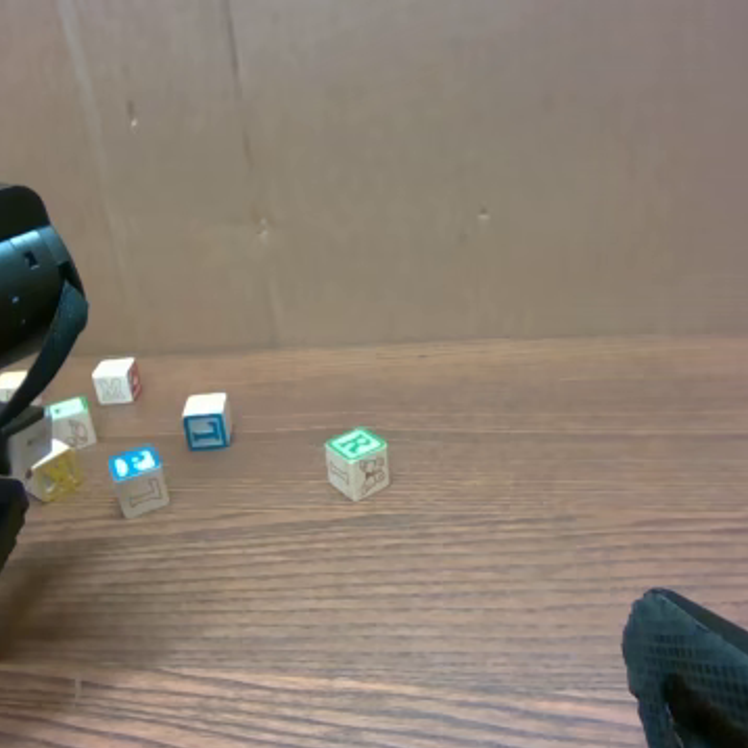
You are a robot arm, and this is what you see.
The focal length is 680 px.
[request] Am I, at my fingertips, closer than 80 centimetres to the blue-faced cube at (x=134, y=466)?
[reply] Yes
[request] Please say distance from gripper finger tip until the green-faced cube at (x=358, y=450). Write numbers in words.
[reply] Thirty-two centimetres
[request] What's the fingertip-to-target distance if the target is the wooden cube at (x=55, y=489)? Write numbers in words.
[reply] Forty-one centimetres
